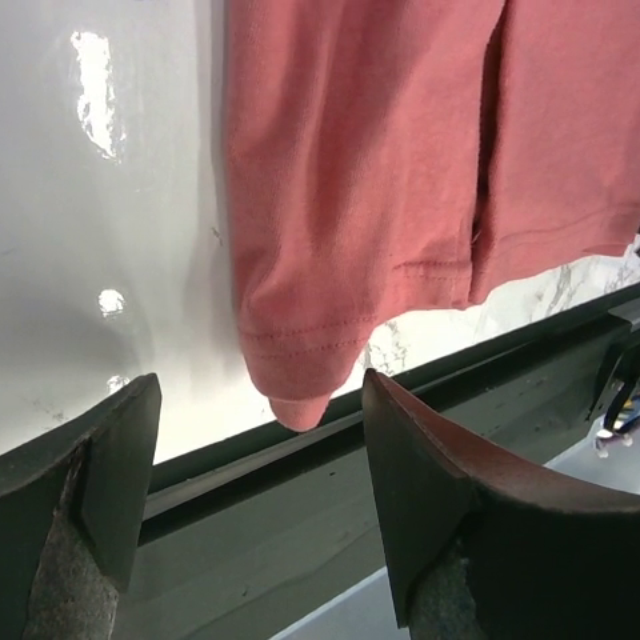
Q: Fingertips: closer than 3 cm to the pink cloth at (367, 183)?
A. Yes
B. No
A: B. No
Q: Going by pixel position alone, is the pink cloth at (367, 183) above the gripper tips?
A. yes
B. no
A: A. yes
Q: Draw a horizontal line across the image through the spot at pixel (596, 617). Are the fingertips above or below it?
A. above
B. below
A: A. above
